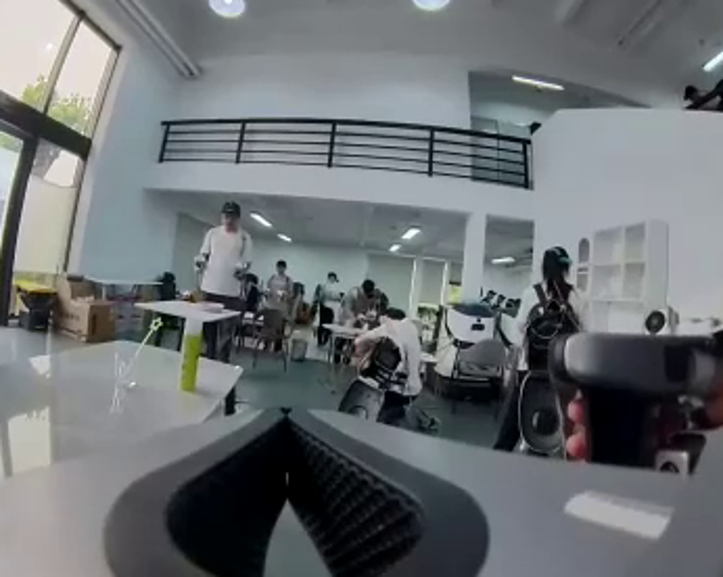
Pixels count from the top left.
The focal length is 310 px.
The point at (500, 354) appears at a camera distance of 3.17 m.
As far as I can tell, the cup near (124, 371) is 0.87 m from the camera.
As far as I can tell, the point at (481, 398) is 3.58 m from the camera.
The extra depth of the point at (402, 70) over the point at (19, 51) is 2.91 m.
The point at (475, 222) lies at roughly 4.41 m from the camera.
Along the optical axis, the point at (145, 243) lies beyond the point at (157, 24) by 1.47 m.
